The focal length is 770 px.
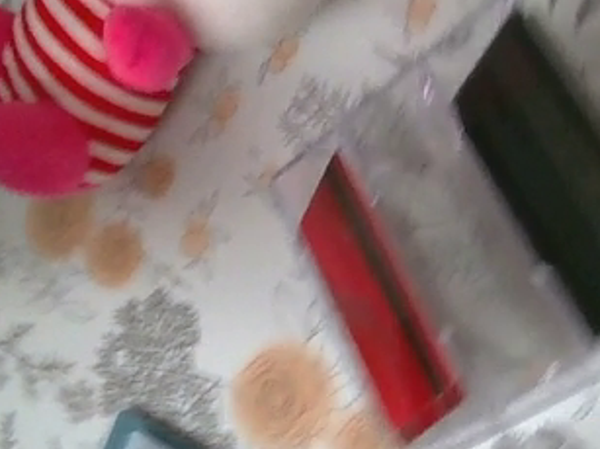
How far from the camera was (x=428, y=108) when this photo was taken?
0.952 ft

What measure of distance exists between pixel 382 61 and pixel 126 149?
11.0 cm

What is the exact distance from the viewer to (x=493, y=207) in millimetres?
270

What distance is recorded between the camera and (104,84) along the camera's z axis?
297mm

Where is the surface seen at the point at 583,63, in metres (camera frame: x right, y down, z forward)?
(0.102, -0.058, 0.266)

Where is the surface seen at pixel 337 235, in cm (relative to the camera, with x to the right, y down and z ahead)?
(1.3, 0.4, 26.1)

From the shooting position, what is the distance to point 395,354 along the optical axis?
0.243m

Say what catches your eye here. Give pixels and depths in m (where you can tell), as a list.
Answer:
- clear box (507,278)
- red card (380,297): 0.246 m

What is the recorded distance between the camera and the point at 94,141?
304mm

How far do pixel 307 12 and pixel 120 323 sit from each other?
0.508 ft

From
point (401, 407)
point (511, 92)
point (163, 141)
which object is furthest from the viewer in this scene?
point (163, 141)

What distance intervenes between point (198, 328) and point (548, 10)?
0.186 metres

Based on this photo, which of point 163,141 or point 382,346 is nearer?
point 382,346

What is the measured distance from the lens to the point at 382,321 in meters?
0.247

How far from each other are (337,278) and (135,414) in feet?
0.383

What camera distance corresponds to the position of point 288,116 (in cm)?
31.9

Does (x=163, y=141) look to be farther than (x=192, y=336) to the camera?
Yes

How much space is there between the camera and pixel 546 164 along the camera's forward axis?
0.205m
